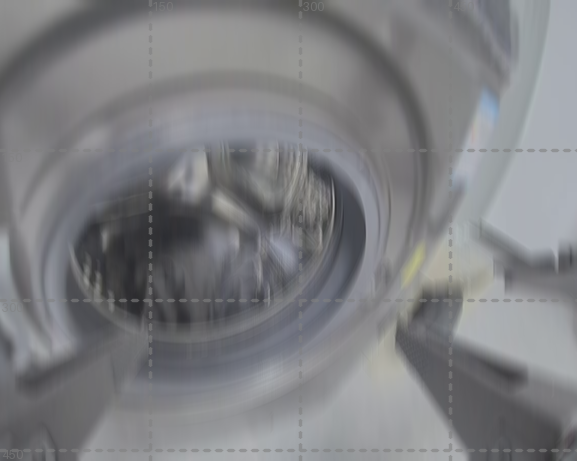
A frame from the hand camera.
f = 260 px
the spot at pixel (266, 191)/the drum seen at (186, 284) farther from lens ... the spot at pixel (266, 191)
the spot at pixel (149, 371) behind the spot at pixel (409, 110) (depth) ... 61 millimeters
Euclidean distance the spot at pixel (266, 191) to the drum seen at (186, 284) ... 271 millimeters
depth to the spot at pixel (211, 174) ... 451 millimeters
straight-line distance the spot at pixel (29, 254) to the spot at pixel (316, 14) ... 235 millimeters
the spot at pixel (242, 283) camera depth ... 502 millimeters
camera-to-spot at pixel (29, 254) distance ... 125 millimeters
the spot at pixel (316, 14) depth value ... 122 millimeters
